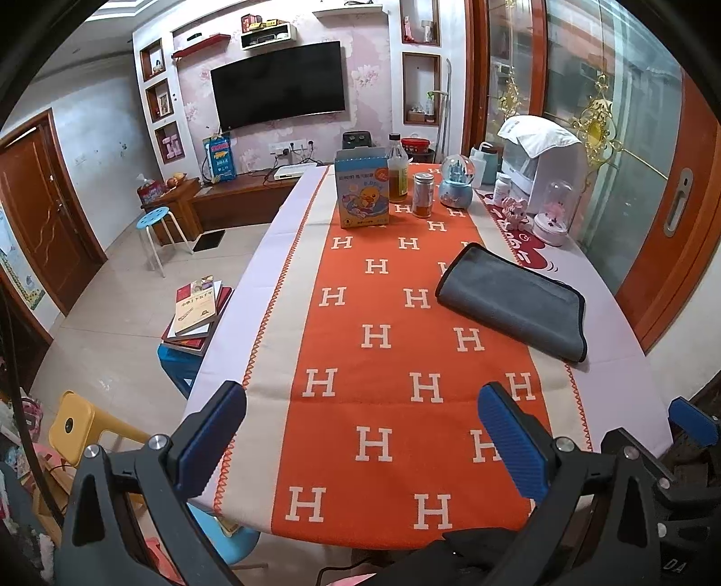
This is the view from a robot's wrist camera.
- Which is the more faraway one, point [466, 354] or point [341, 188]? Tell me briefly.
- Of the two, point [466, 354] and point [341, 188], the farther is point [341, 188].
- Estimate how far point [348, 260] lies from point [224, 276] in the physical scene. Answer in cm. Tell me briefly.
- The real-world distance between point [224, 276] and point [348, 260] is approximately 149.7 cm.
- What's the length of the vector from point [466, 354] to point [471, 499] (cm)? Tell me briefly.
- Point [466, 354] and point [471, 499] are 21.8 cm apart.
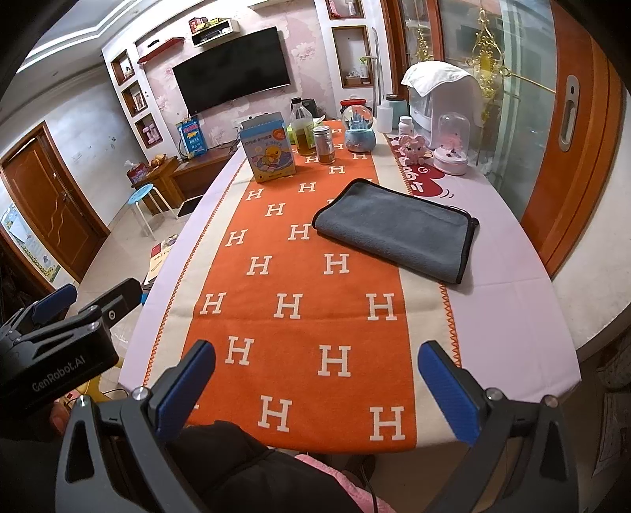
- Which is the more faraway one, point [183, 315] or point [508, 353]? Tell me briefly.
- Of the two, point [183, 315] and point [508, 353], the farther is point [183, 315].
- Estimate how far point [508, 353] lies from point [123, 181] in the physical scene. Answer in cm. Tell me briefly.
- The real-world distance between point [123, 181] and point [508, 353] is approximately 423.2 cm.
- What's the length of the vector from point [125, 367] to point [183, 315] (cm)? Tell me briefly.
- Point [125, 367] and point [183, 315] are 18.8 cm apart.
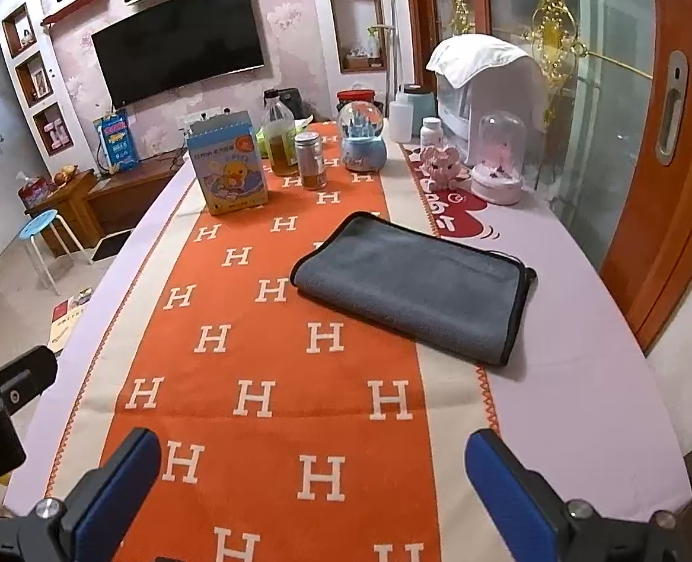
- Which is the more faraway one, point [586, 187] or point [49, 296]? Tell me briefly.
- Of the two, point [586, 187] and point [49, 296], the farther is point [49, 296].
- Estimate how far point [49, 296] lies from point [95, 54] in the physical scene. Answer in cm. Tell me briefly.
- The real-world distance between point [95, 54] and point [49, 296] is approximately 172.6 cm.
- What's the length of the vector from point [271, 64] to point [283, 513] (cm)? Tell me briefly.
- Point [271, 64] and point [283, 513] are 237.8 cm apart.
